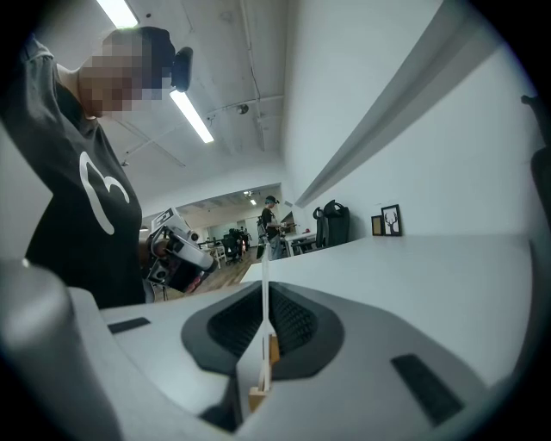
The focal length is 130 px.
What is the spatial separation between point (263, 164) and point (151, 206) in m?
3.403

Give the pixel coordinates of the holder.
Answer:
(263, 393)

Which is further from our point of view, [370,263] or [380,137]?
[380,137]

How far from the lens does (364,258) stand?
513 millimetres

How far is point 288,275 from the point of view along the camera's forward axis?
1.882 feet

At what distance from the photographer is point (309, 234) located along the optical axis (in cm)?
215.9

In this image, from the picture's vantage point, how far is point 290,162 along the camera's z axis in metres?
2.364

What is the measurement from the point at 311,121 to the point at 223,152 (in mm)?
2470

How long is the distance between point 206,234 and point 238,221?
122.4cm

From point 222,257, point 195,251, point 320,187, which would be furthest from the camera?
point 222,257

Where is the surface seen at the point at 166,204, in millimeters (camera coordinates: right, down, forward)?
(-2900, -415, 2958)

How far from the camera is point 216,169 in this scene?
2969mm

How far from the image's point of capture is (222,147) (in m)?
2.704

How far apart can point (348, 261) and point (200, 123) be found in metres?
2.343

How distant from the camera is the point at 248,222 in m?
4.187

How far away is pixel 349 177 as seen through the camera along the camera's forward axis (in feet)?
3.412

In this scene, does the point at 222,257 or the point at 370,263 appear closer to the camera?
the point at 370,263

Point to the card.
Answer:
(263, 297)

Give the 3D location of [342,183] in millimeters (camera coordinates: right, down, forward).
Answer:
(685, -357, 1183)
